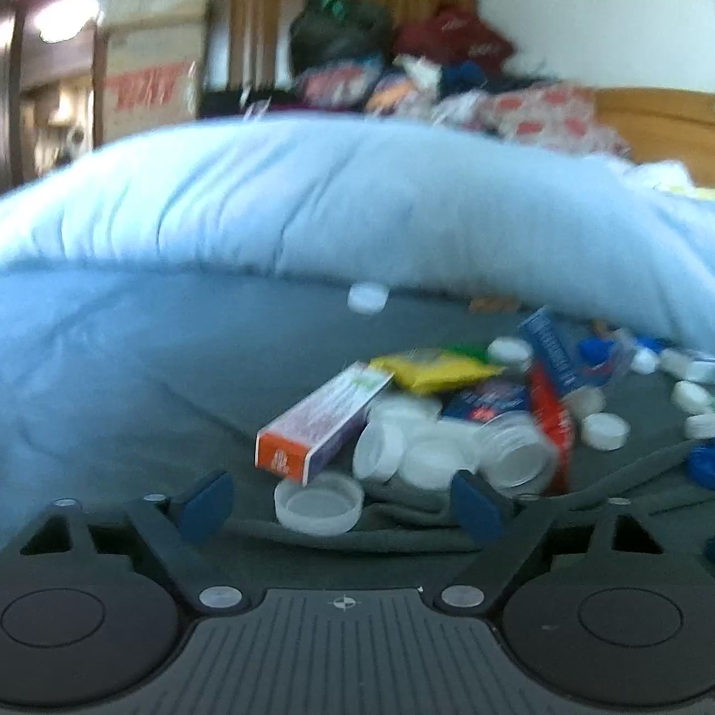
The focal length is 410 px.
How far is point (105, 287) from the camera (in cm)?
45.7
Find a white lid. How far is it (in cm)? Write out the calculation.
Pixel: (319, 504)
Endpoints: (274, 503), (363, 503)
Apparent span = 363 - 274 = 89 px
Actual span ≈ 4.1 cm
Depth = focal length · actual span / apparent span = 410 · 4.1 / 89 = 18.9 cm
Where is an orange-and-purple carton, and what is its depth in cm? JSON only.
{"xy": [324, 424], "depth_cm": 21.1}
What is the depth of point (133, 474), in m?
0.200
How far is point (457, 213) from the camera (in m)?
0.407
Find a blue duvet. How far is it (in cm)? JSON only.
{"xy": [335, 198], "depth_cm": 43.9}
